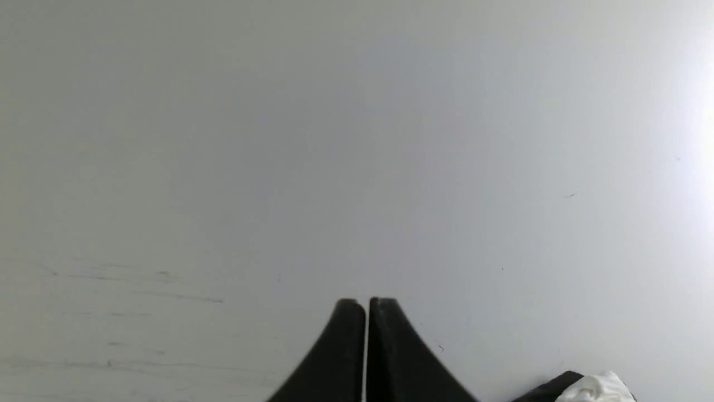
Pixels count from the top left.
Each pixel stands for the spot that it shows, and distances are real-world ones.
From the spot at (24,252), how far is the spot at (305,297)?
39.3 cm

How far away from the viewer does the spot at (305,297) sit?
73.8 cm

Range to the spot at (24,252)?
70.1 cm

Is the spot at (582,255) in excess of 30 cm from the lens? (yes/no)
yes

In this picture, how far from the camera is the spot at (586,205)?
75.0 cm

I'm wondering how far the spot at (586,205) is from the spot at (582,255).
7.6 cm

